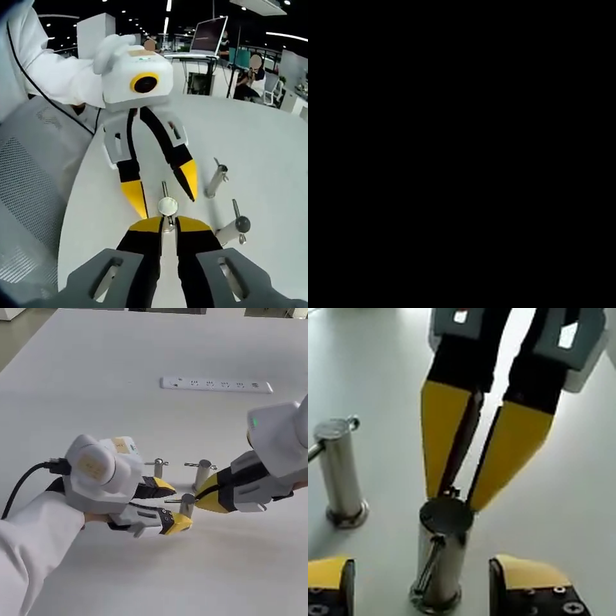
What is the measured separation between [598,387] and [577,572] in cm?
30.1

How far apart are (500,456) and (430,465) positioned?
27 mm

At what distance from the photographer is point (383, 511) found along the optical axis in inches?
7.63

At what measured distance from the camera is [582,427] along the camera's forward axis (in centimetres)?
30.4

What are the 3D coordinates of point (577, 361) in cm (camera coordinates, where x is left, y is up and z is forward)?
(-4.8, 3.9, 11.7)

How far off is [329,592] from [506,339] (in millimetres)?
520

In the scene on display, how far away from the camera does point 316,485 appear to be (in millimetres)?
202

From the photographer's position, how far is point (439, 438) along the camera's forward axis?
123mm

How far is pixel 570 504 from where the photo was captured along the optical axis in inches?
8.49

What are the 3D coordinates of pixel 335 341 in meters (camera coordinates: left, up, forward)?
(0.203, 0.195, 0.454)

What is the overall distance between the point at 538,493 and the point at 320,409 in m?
0.21

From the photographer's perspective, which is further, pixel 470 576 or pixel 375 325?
pixel 375 325

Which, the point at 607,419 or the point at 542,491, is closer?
the point at 542,491

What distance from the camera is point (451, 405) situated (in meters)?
0.12

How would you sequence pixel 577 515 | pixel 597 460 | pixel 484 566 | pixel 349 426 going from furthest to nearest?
1. pixel 597 460
2. pixel 577 515
3. pixel 484 566
4. pixel 349 426

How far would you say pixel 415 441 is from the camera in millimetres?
259

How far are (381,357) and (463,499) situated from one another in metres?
0.28

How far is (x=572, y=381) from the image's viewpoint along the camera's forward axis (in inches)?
4.75

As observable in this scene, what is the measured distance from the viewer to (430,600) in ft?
0.46

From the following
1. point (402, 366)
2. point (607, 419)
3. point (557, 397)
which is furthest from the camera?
point (402, 366)

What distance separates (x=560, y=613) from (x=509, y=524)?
116 mm

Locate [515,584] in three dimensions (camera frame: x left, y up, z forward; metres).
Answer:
(-0.019, -0.041, 0.099)
